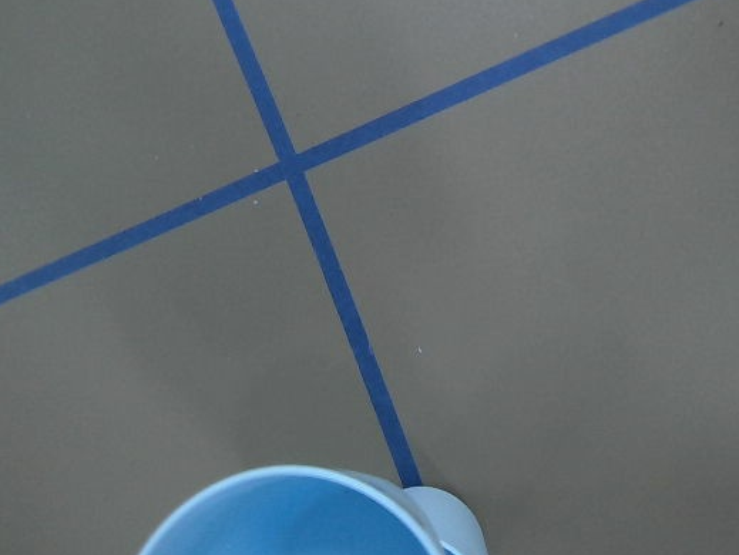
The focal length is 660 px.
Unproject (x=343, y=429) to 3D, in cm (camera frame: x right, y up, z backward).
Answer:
(-1.3, -7.6, -33.4)

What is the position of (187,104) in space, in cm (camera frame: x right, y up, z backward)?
(-9.6, 9.1, -35.0)

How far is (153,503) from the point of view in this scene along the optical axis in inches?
13.96

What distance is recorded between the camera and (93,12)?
0.36 meters

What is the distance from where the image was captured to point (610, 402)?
0.31 metres

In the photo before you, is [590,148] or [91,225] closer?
[590,148]

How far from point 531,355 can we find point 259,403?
140 mm

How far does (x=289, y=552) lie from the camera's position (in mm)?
233

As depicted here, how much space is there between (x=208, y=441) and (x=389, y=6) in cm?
24.2

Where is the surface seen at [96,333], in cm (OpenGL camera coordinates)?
(-14.7, -3.0, -36.1)

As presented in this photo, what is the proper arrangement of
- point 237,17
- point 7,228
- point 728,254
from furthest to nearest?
point 7,228 → point 237,17 → point 728,254

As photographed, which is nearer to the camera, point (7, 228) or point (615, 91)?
point (615, 91)

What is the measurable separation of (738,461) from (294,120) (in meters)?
0.27

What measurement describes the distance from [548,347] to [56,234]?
0.880ft

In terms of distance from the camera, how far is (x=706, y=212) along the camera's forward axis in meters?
0.30

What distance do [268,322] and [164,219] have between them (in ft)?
0.26

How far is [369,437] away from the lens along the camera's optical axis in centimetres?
33.1

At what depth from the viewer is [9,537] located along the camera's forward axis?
0.37 meters

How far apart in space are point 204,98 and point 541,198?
0.598ft

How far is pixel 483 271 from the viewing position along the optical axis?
0.32 metres

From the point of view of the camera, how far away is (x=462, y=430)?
32.2 cm

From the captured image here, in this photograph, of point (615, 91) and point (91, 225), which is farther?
point (91, 225)

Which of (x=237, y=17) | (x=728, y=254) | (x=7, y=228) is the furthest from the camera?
(x=7, y=228)
